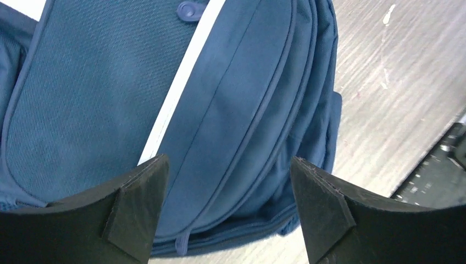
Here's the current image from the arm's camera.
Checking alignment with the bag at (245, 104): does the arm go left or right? right
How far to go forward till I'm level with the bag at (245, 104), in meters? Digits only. 0.041
